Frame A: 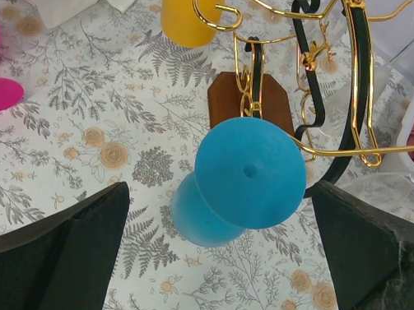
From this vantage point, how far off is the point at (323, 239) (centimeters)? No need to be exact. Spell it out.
Thirteen centimetres
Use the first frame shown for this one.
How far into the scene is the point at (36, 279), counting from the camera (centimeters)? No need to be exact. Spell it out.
Eight centimetres
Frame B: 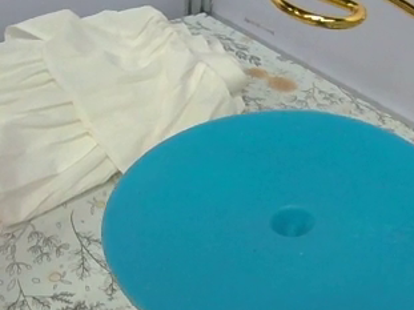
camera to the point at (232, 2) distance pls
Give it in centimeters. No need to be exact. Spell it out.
Eighty-five centimetres
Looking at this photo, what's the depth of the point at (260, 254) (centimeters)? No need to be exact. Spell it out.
Nine centimetres
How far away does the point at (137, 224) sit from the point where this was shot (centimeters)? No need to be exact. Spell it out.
Ten centimetres
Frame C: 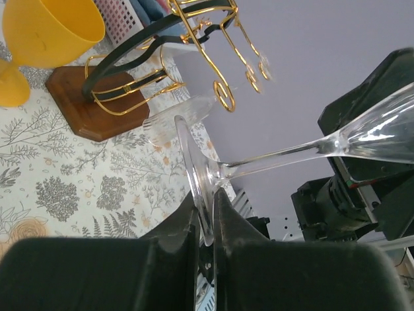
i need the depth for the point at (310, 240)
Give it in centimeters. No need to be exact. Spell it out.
Thirty-two centimetres
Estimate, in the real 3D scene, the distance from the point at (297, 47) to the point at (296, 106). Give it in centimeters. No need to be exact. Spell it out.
Seventeen centimetres
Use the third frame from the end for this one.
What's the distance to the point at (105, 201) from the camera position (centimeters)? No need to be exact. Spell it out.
Twelve centimetres
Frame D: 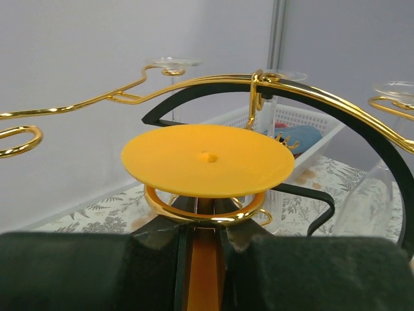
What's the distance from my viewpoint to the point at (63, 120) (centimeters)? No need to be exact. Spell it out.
Forty-five centimetres
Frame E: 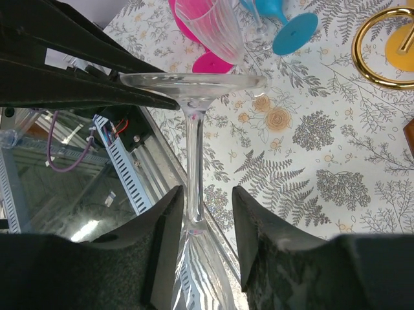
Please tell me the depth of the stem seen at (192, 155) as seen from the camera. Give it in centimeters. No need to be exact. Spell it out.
Thirteen centimetres
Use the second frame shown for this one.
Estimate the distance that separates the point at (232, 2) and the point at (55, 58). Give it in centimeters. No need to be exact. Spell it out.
Thirty-six centimetres
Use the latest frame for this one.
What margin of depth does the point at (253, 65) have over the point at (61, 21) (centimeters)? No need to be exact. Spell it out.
Thirty-five centimetres
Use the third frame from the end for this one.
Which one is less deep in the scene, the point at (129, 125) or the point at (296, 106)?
The point at (129, 125)
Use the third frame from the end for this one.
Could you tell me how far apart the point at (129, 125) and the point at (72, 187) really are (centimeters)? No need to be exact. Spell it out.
Eighteen centimetres
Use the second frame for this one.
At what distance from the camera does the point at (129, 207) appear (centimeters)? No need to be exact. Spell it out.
Eleven centimetres
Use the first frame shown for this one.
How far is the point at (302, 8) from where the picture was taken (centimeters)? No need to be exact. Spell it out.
Thirty-three centimetres
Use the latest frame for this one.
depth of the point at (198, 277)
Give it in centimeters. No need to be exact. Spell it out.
Forty-one centimetres
